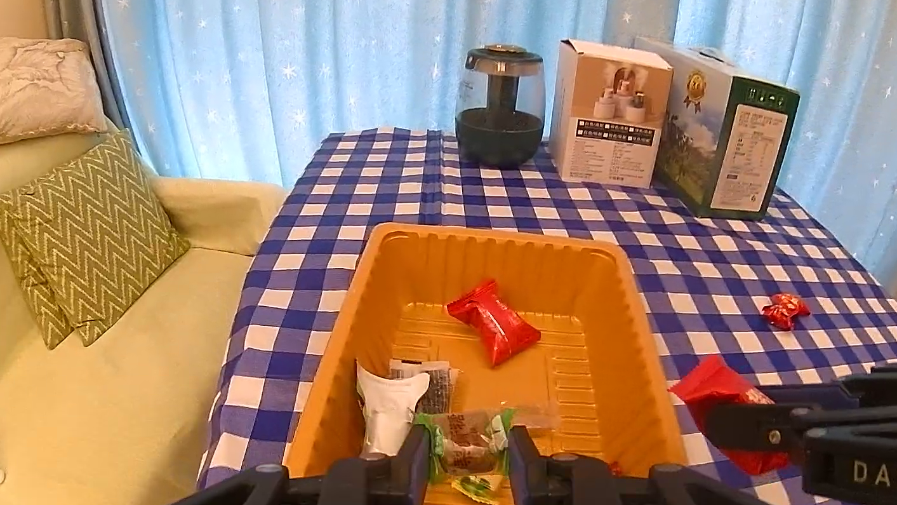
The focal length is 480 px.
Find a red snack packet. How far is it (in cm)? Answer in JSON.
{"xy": [503, 329], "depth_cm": 36.0}
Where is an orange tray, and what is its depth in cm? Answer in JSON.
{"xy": [595, 364], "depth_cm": 36.0}
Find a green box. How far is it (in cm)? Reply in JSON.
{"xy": [729, 126], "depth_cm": 48.5}
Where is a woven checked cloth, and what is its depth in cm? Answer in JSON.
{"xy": [704, 275], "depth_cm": 47.1}
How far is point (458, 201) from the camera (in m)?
0.554
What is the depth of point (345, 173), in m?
0.604
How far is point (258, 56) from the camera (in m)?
0.856
